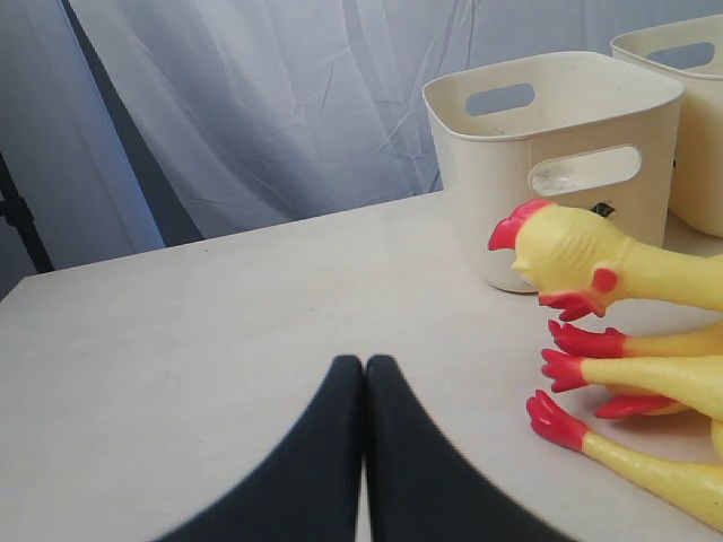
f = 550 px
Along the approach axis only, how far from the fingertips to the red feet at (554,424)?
16.4 cm
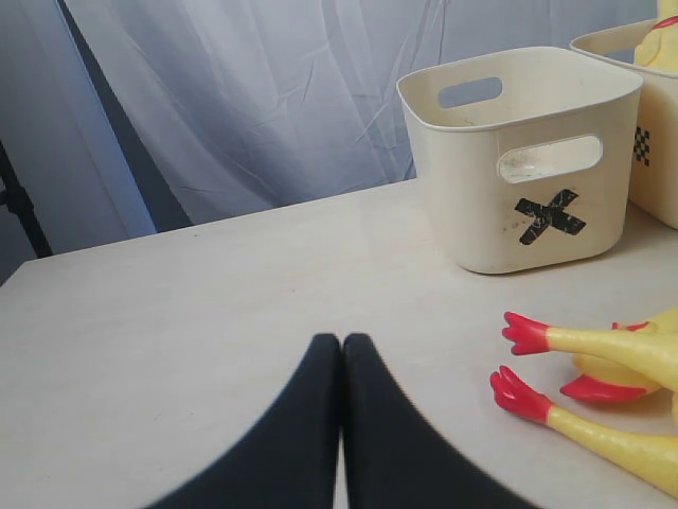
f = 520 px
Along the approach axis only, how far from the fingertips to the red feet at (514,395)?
16.6 cm
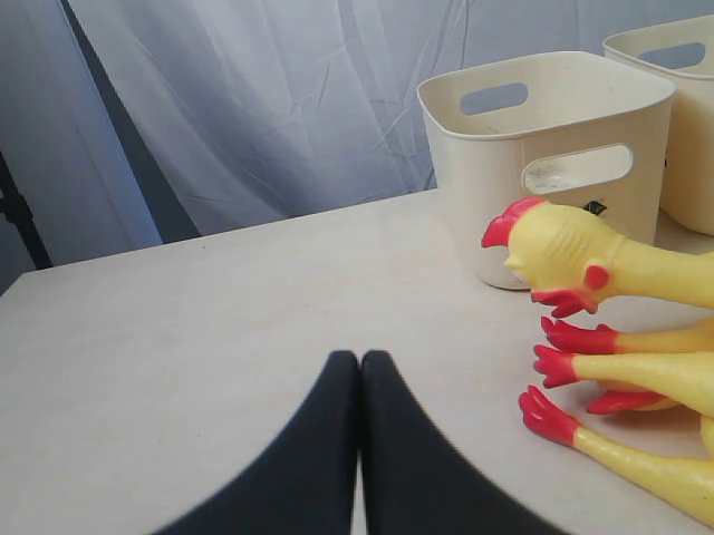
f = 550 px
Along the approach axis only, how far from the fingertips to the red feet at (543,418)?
16.5 cm
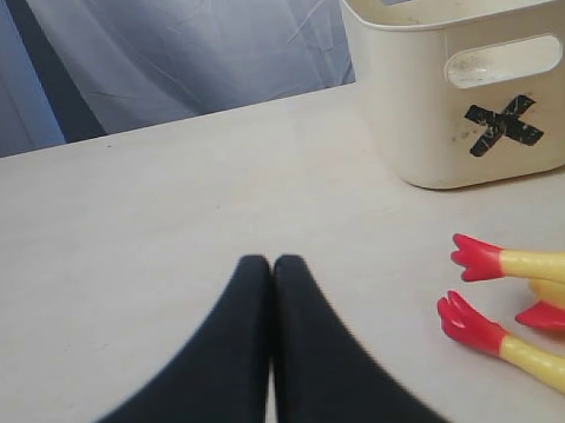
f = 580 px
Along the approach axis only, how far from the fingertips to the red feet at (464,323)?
16.6 cm
